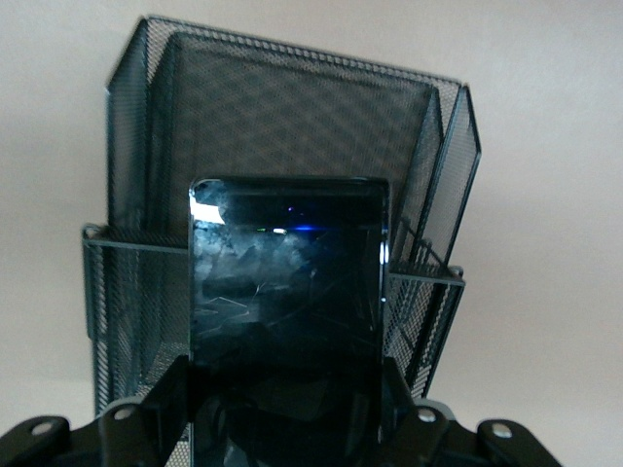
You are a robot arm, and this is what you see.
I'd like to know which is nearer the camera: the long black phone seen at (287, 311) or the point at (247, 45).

the long black phone seen at (287, 311)

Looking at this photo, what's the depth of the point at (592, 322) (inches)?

18.8 in

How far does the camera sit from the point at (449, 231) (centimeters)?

28.5 cm

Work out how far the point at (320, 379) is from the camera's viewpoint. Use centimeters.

14.5 cm

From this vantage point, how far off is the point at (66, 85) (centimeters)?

32.7 cm

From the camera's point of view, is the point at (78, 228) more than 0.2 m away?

yep

